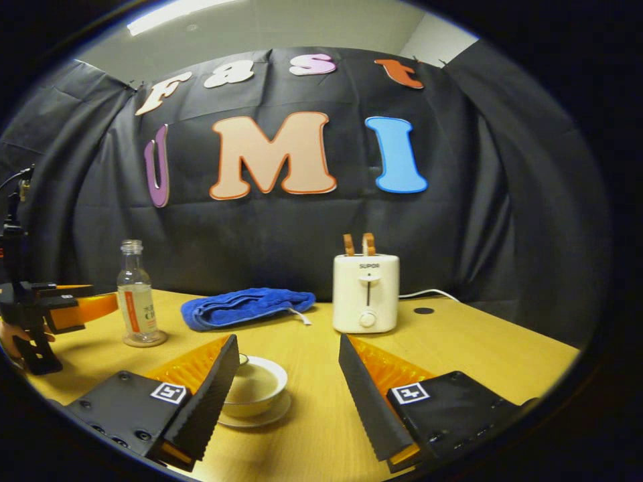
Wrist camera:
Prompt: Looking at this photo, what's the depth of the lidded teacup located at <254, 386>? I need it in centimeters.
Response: It's about 13.9 centimeters away.

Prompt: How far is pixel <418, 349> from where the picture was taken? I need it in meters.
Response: The depth is 0.311 meters.

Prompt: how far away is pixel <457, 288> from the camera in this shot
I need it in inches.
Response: 24.8 inches from the camera.

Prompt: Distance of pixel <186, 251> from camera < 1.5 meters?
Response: yes

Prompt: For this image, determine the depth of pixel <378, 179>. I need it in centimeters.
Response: It's 64.0 centimeters away.

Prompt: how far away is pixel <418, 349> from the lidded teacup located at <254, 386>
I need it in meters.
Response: Close to 0.299 meters.

